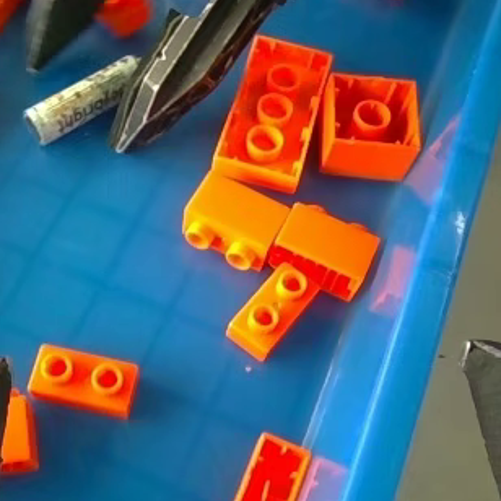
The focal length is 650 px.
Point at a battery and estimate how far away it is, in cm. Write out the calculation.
Position in the image: (82, 98)
Edges: (33, 129), (133, 74)
Apparent size = √((133 - 33)² + (129 - 74)²) = 114 px
True size ≈ 4.2 cm
Depth = focal length × true size / apparent size = 650 × 4.2 / 114 = 23.9 cm
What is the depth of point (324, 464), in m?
0.166
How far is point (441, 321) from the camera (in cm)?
15.3
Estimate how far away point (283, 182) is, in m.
0.216
